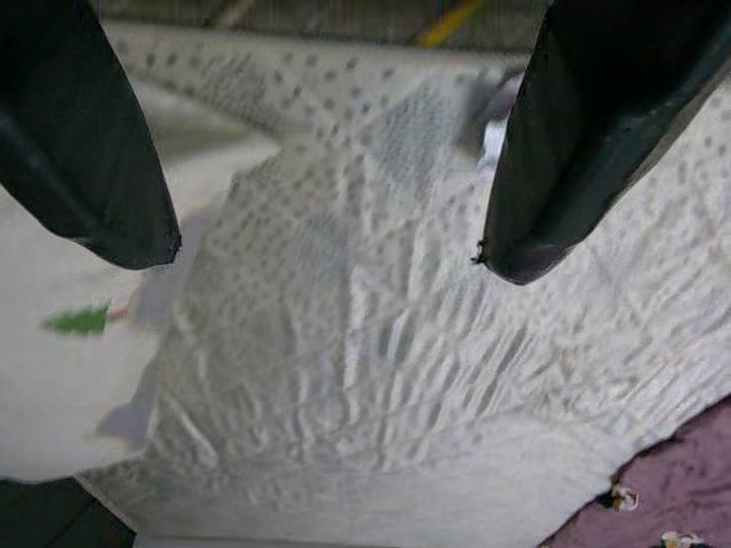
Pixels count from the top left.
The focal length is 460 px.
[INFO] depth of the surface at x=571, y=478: 35 in
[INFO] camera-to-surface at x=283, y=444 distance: 33 in
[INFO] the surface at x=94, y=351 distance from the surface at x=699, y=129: 21 in
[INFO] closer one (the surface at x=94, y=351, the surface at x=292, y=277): the surface at x=94, y=351
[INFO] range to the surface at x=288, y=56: 13 in
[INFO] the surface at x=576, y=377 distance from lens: 25 in
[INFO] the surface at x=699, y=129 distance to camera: 15 in
